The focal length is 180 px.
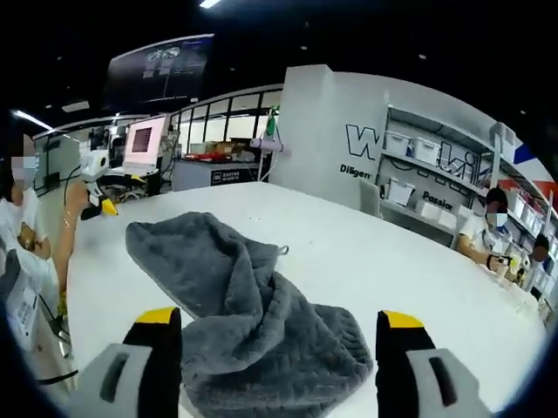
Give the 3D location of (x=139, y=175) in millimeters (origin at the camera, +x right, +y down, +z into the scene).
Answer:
(-549, -197, 549)

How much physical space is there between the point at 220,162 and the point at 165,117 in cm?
178.3

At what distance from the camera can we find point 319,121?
2.412 m

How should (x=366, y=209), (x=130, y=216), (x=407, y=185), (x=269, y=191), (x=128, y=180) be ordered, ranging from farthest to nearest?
1. (x=407, y=185)
2. (x=366, y=209)
3. (x=269, y=191)
4. (x=130, y=216)
5. (x=128, y=180)

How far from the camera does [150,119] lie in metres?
0.567

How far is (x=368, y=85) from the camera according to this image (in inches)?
73.00

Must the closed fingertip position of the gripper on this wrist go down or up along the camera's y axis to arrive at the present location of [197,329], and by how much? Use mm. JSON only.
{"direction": "down", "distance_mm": 52}

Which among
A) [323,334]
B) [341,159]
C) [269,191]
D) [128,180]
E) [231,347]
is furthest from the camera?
[341,159]

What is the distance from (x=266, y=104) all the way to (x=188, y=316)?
13.047 ft

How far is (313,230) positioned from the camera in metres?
0.608

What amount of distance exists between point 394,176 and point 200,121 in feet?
16.689

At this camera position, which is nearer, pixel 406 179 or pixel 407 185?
pixel 407 185

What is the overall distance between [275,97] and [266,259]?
3767 mm

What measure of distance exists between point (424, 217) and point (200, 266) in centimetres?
210.6

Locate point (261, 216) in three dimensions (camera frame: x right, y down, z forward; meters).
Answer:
(-0.064, -0.032, 0.658)

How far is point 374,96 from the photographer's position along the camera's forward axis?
187.6cm

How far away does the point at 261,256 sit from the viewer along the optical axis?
354 millimetres

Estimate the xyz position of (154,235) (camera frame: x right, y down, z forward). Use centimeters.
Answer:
(-31.5, 2.6, 38.5)

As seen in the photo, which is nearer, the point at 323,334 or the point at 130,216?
the point at 323,334

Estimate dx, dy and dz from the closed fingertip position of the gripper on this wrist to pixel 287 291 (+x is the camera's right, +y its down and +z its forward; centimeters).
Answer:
(0.0, 4.3, 13.4)

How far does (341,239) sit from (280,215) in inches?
9.74

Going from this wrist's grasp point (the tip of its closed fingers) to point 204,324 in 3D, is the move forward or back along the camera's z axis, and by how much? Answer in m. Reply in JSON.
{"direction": "forward", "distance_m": 0.034}

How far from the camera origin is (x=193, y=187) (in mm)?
2473

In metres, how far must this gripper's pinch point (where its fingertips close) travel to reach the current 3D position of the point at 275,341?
0.107

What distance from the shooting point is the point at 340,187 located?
2.570 metres

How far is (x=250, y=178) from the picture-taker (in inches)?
108.55
